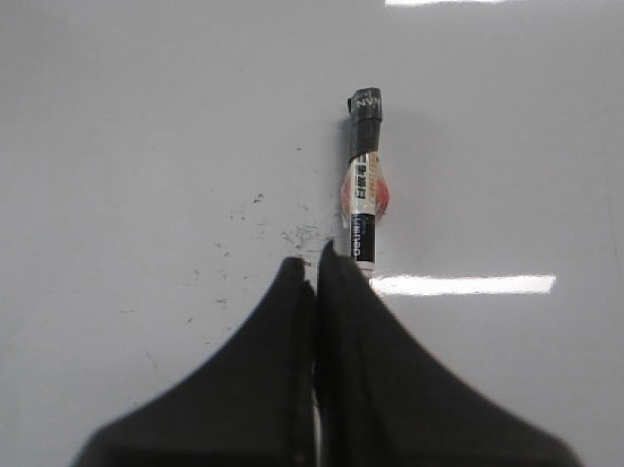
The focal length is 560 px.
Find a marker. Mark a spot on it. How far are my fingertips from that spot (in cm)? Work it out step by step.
Where the fingertips would meet: at (319, 331), depth ≈ 11.6 cm
Marker: at (364, 192), depth ≈ 33.0 cm
Forward = object depth − fingertip depth = 33.0 − 11.6 = 21.4 cm
Right of the fingertips ≈ 2.6 cm
Down from the fingertips ≈ -2.1 cm
Distance = √(forward² + right² + down²) = √(21.4² + 2.6² + (-2.1)²) = 21.7 cm
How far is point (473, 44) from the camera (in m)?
0.377
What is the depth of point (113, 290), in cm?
34.4
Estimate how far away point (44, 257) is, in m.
0.350
